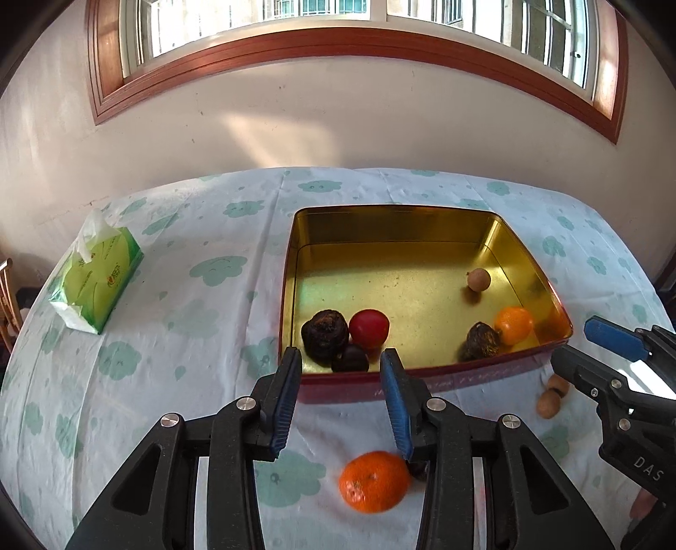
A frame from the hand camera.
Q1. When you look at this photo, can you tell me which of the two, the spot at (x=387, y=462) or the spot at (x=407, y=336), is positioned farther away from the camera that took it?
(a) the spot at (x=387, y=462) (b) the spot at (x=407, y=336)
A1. (b)

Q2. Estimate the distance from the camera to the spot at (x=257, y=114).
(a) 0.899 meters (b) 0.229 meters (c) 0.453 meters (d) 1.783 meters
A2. (c)

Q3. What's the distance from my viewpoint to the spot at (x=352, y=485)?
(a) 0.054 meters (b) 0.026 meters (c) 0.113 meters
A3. (c)

